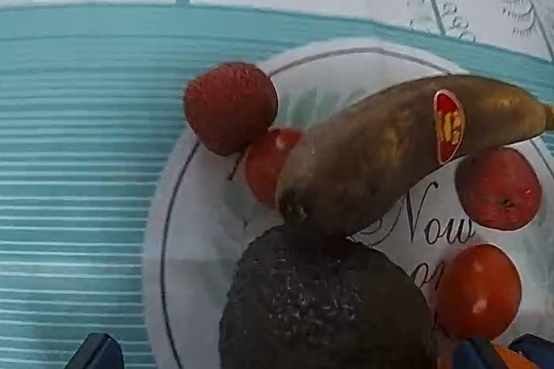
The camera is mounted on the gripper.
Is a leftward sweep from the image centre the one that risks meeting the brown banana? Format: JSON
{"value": "no"}
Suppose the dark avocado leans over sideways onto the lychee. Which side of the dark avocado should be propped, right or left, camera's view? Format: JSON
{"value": "left"}
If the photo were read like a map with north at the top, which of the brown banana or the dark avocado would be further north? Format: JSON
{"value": "the brown banana"}
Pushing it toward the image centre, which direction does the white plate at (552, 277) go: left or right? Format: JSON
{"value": "left"}
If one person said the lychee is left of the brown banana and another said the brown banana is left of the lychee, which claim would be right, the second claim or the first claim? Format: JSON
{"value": "the first claim"}
